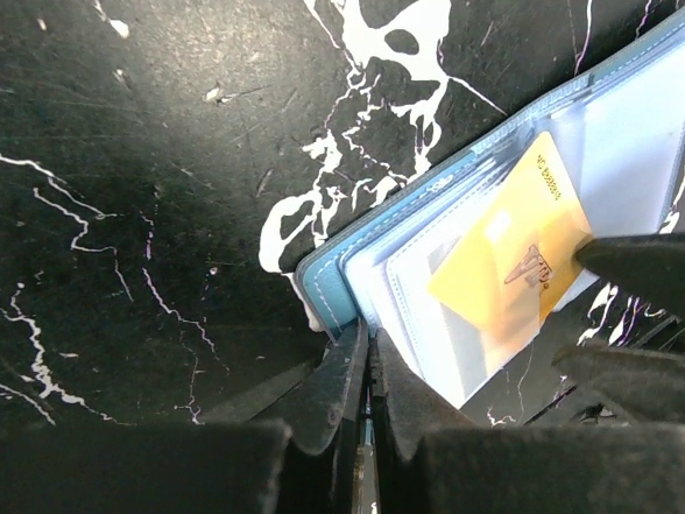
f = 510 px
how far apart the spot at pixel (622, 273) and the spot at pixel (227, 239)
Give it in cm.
14.2 cm

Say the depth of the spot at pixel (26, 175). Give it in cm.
8.5 cm

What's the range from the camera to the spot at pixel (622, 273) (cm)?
17.6 cm

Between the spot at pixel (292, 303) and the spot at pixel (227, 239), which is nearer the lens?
the spot at pixel (227, 239)

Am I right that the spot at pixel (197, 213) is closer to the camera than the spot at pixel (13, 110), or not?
no

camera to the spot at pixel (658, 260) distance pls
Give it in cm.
16.5 cm

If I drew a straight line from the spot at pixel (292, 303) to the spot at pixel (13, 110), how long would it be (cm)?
7.4 cm

